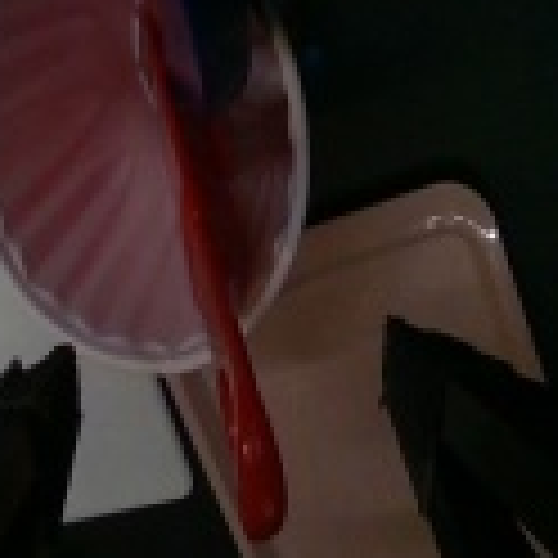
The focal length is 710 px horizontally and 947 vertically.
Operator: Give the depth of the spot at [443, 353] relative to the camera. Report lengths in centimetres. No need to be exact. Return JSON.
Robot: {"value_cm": 13}
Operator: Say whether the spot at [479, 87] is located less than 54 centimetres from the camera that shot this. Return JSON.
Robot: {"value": true}
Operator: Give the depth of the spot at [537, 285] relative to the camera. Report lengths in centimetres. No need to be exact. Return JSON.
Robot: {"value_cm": 32}
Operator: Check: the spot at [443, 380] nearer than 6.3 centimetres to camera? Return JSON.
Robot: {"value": false}
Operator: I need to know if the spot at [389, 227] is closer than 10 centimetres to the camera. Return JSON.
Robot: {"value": false}
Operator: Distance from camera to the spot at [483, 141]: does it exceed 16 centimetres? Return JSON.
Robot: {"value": true}
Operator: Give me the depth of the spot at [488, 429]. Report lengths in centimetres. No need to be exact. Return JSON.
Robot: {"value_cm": 11}
